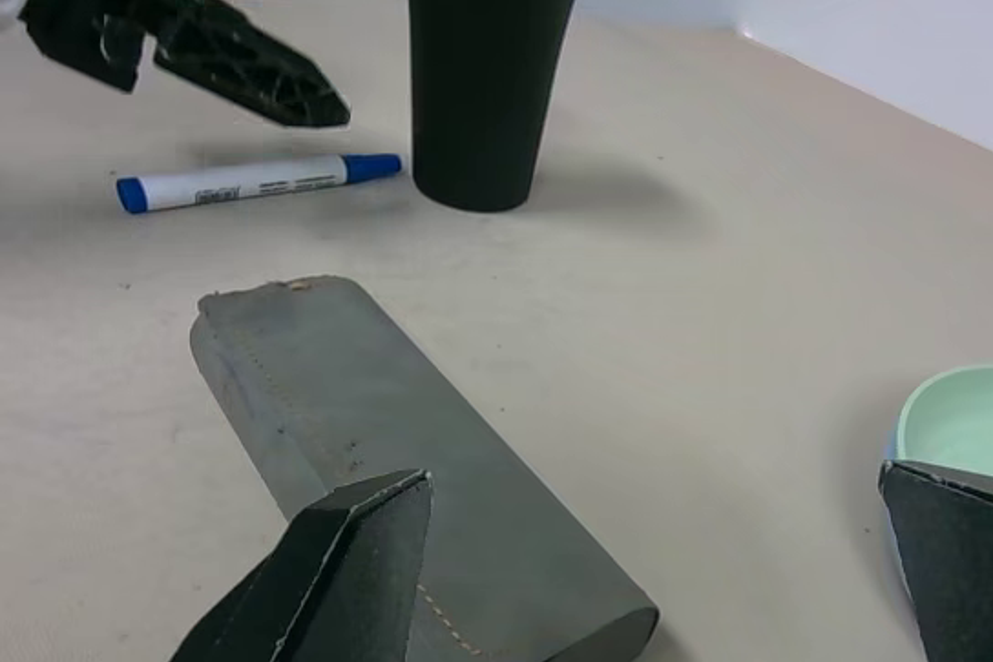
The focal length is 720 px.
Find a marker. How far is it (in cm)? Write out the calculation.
Location: (282, 177)
Edge pixels: (119, 196), (401, 165)
Span in the image = sqrt((401 - 119)^2 + (196 - 165)^2) = 284 px
Actual span ≈ 12.4 cm
Distance = focal length * actual span / span in the image = 720 * 12.4 / 284 = 31.4 cm
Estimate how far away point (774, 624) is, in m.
0.195
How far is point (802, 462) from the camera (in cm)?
25.2
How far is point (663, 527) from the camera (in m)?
0.216
